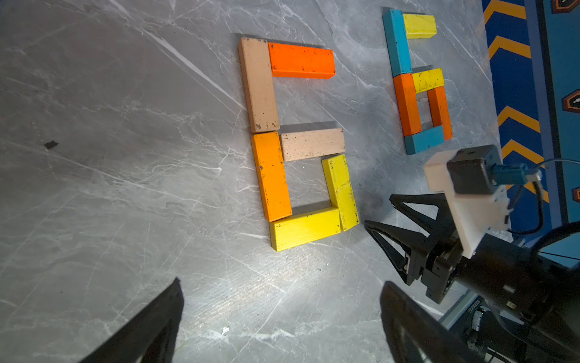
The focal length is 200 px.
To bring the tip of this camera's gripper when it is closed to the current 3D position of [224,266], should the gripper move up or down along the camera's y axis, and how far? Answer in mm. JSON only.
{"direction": "down", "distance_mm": 32}

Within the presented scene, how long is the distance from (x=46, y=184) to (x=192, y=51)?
155 mm

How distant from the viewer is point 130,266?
0.565 ft

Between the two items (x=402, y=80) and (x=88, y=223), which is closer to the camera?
(x=88, y=223)

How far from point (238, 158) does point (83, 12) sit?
0.162 metres

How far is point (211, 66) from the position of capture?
20.4 cm

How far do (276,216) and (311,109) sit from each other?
131 millimetres

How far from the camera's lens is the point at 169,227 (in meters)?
0.185

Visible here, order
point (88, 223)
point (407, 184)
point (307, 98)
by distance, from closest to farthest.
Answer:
point (88, 223) → point (307, 98) → point (407, 184)

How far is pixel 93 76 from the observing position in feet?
0.537

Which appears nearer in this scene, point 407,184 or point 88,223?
point 88,223

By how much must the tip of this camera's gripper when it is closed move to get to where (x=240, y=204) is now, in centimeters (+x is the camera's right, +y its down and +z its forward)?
(-4.6, -2.5, 11.9)

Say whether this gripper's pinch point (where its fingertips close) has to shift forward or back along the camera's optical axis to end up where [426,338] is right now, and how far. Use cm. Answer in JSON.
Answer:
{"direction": "back", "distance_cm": 2.7}

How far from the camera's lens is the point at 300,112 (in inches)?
9.80

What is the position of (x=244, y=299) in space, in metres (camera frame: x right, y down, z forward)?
(-0.041, 0.120, 0.215)

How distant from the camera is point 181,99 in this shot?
0.191m

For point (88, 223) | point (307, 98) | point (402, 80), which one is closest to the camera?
point (88, 223)

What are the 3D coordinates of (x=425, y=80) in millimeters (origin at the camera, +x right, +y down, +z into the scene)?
(239, -155, 341)

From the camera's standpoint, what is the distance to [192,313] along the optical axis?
0.631 ft

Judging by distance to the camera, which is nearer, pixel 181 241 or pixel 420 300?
pixel 181 241

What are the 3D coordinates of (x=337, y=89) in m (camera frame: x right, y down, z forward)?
(0.074, -0.113, 0.275)

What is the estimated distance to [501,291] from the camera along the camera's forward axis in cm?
18.3

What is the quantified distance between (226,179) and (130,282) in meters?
0.114

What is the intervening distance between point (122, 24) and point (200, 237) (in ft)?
0.613

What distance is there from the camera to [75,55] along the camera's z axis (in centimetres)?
15.9

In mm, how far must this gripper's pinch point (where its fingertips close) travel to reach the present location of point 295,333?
190

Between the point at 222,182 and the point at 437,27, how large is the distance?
0.485 m
